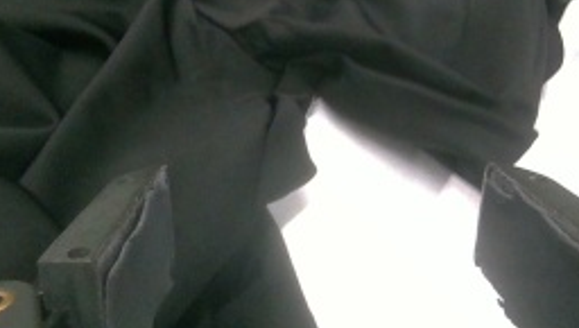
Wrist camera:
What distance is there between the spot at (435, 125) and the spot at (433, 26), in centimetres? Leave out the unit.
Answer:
5.6
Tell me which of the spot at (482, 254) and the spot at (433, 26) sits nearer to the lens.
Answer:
spot at (482, 254)
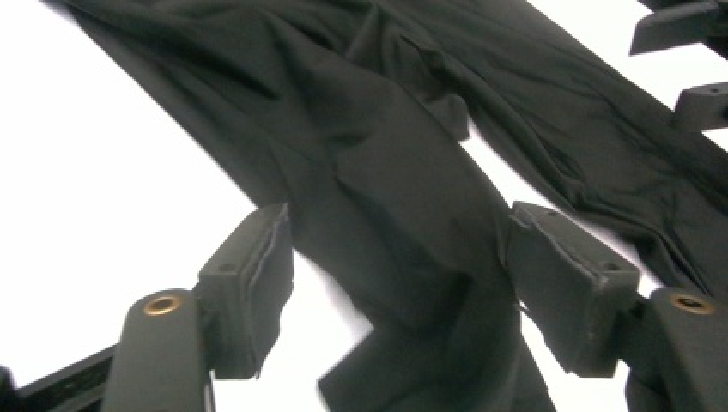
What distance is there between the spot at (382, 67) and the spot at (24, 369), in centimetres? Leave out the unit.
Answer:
21.1
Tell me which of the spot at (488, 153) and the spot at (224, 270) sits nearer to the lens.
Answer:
spot at (224, 270)
